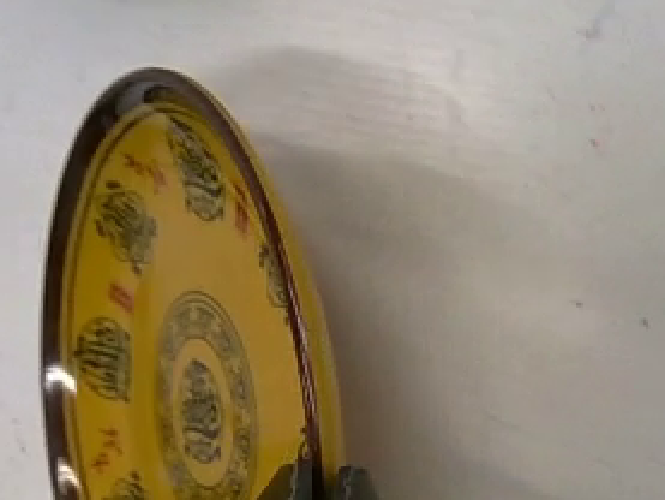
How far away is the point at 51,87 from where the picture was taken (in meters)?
0.29

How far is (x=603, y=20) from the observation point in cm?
18.8

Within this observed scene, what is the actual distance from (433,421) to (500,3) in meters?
0.09

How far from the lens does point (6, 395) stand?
0.966 ft

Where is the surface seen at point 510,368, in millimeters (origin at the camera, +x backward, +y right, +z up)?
(-192, 37, -25)

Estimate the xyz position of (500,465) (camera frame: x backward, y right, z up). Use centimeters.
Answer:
(-19.0, 3.5, -4.5)

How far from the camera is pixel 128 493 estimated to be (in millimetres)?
231

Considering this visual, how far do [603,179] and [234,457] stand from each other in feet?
0.32

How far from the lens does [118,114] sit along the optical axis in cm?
21.7

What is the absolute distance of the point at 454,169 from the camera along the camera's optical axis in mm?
204

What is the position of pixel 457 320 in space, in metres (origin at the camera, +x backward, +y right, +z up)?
(-0.200, 0.027, -0.015)

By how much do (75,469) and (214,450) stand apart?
49mm

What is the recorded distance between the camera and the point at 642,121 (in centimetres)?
18.1

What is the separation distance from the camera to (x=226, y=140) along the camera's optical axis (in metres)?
0.18

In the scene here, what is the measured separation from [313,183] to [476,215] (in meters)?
0.04

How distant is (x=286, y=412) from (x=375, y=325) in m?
0.03

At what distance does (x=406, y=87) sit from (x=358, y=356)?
61mm

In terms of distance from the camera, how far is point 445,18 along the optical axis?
210 mm
